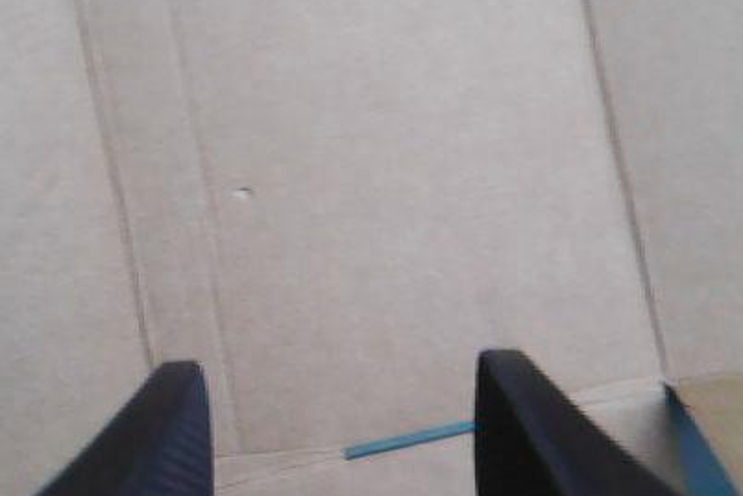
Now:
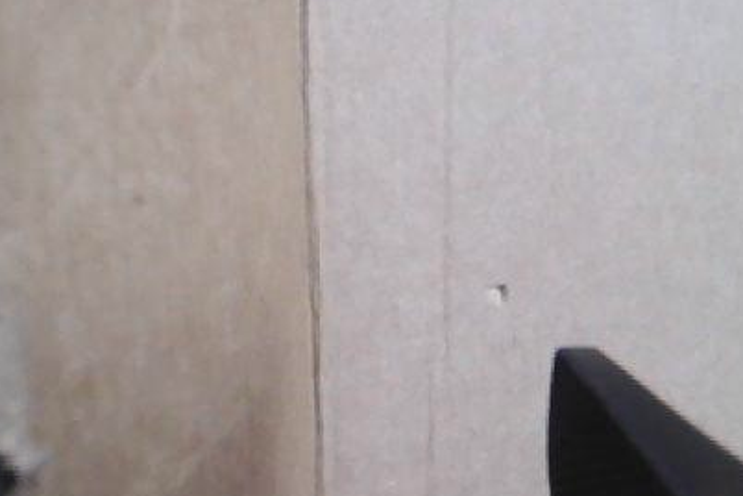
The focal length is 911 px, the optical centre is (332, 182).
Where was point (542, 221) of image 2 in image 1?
[268, 147]
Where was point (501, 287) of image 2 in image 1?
[246, 190]
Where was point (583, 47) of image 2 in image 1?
[275, 41]
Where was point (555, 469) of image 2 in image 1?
on the gripper
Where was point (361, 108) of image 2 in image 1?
[128, 89]
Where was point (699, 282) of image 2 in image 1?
[405, 182]
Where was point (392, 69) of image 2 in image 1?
[145, 65]
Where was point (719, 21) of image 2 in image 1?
[377, 15]
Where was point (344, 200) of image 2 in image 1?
[126, 141]
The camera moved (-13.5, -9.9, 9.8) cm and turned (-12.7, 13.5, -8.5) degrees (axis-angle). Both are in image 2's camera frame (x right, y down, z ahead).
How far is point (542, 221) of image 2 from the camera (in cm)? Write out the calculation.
In image 1: (268, 147)
Lens distortion: small
With the camera's turn undone = (268, 147) rotated by (12.7, -13.5, 8.5) degrees = (60, -94)
Parallax in x = 60 - 542 = -482 px
Pixels from centre = 60 - 332 = -272 px
Depth = (focal length * move right - pixels from centre * move ahead) / parallax = (911 * (-13.5) - (-272) * 9.8) / (-482) = (-12298.5 - (-2665.6)) / (-482) = -9632.9 / (-482) = 20.0 cm
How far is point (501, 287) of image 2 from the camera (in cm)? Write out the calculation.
In image 1: (246, 190)
Lens distortion: small
With the camera's turn undone = (246, 190) rotated by (12.7, -13.5, 8.5) degrees = (30, -51)
Parallax in x = 30 - 501 = -471 px
Pixels from centre = 30 - 332 = -302 px
Depth = (focal length * move right - pixels from centre * move ahead) / parallax = (911 * (-13.5) - (-302) * 9.8) / (-471) = (-12298.5 - (-2959.6)) / (-471) = -9338.9 / (-471) = 19.8 cm
